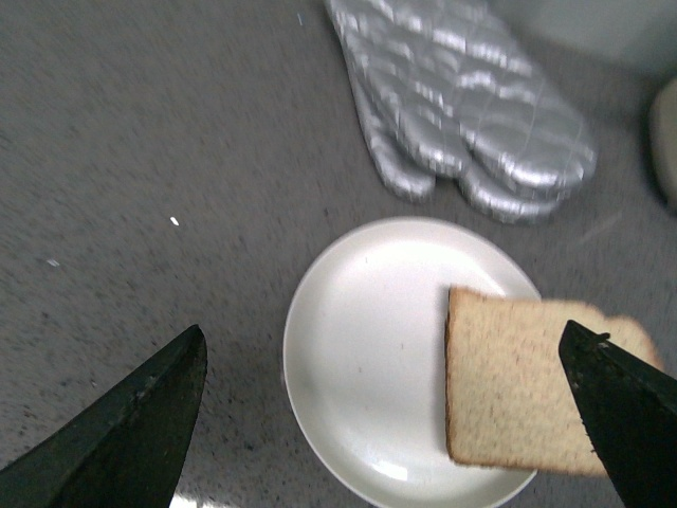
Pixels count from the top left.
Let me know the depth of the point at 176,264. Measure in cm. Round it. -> Approximately 28 centimetres.
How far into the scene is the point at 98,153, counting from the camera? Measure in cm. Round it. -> 30 centimetres.
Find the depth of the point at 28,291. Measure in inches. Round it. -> Roughly 10 inches.
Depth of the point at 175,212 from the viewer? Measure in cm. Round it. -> 30 centimetres, roughly.
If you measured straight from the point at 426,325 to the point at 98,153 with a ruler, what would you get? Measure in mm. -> About 266 millimetres apart.
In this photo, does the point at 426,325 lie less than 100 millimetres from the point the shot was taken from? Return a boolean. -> false
